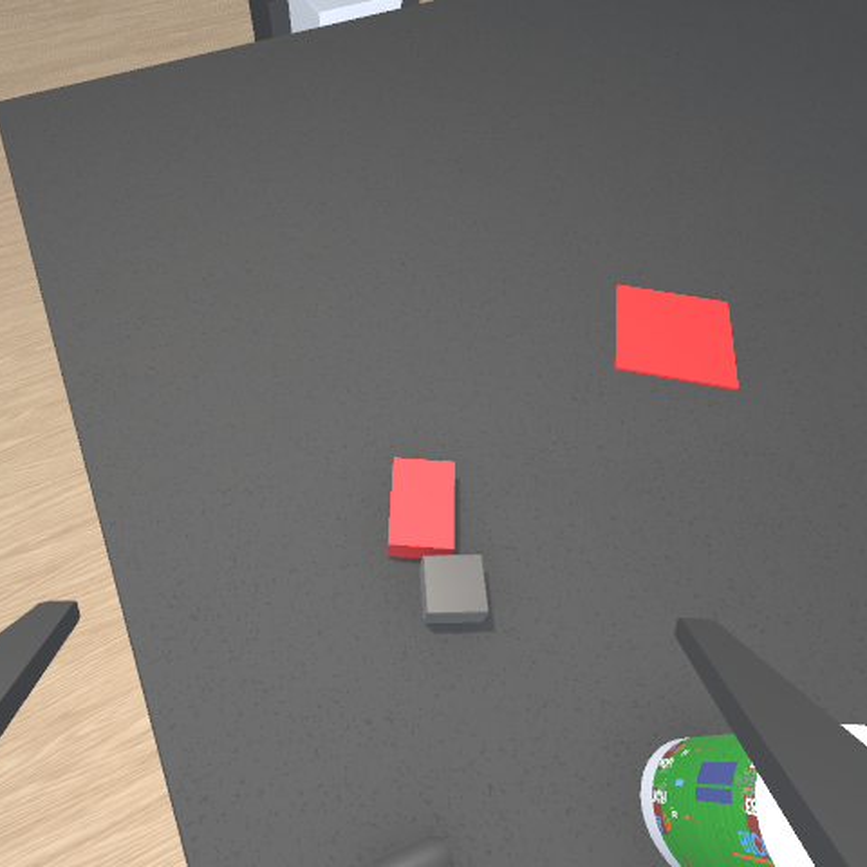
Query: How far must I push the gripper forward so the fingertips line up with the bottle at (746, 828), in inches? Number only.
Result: 2.5
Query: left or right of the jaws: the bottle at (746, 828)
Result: right
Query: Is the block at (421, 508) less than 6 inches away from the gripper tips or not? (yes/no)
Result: no
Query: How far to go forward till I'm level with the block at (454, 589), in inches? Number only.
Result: 7.6
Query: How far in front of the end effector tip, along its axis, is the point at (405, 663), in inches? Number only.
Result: 7.0
